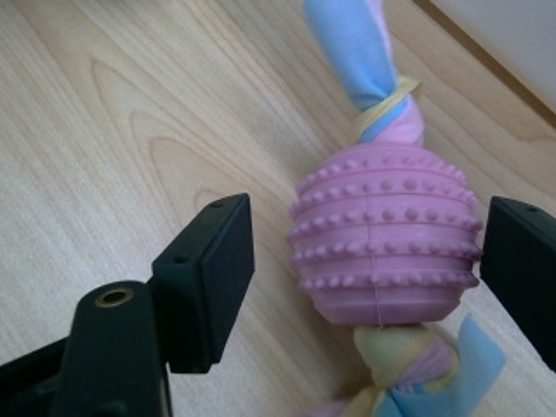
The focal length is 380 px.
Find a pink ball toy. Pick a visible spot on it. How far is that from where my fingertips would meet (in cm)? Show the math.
Where the fingertips would meet: at (366, 230), depth ≈ 11.2 cm
Pink ball toy: at (384, 231), depth ≈ 7.9 cm
Forward = object depth − fingertip depth = 7.9 − 11.2 = -3.3 cm
Right of the fingertips ≈ 0.1 cm
Down from the fingertips ≈ -0.2 cm
Distance = √(forward² + right² + down²) = √((-3.3)² + 0.1² + (-0.2)²) = 3.3 cm
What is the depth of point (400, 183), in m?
0.081
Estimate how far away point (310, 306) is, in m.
0.136
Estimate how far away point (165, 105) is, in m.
0.154
